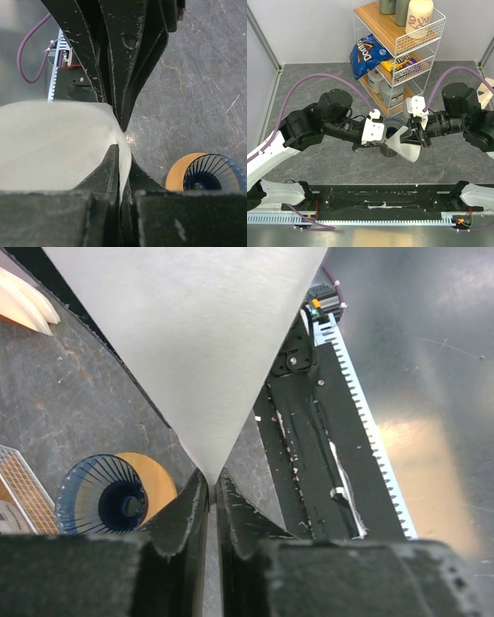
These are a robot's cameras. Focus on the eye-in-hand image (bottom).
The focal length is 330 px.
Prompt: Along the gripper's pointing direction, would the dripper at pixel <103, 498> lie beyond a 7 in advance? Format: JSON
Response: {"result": false}

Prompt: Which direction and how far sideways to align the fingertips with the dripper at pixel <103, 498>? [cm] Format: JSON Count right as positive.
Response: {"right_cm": -13}

